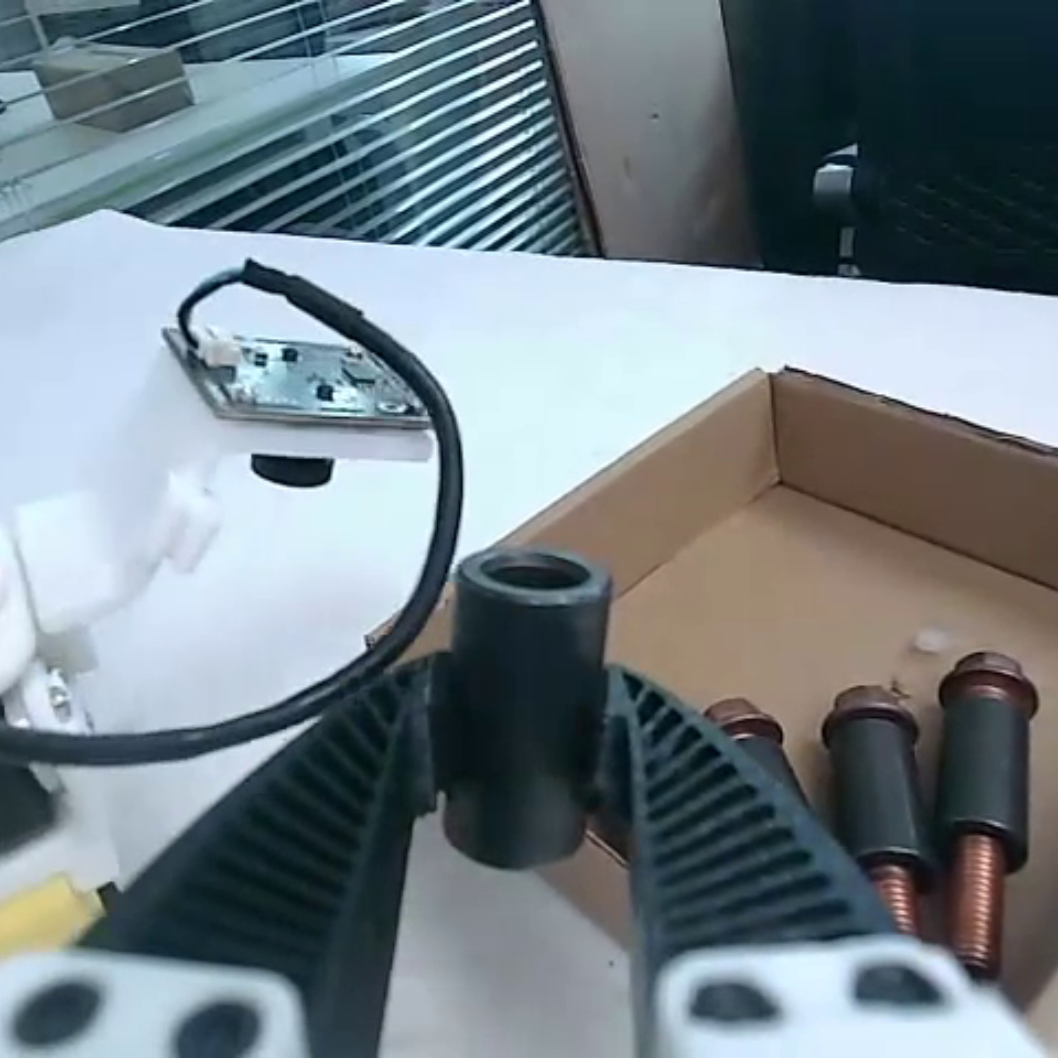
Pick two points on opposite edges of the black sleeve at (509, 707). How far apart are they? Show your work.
True span ≈ 1.8 cm
Opposite edges: (458, 705), (603, 713)
Apparent span = √((603 − 458)² + (713 − 705)²) = 145 px
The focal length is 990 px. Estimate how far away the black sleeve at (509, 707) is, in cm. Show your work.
Depth = focal length × true span / apparent span = 990 × 1.8 / 145 = 12.3 cm
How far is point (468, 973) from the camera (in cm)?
23.2
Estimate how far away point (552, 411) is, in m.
0.416
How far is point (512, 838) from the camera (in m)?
0.126
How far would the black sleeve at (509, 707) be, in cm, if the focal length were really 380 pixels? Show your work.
Depth = focal length × true span / apparent span = 380 × 1.8 / 145 = 4.7 cm
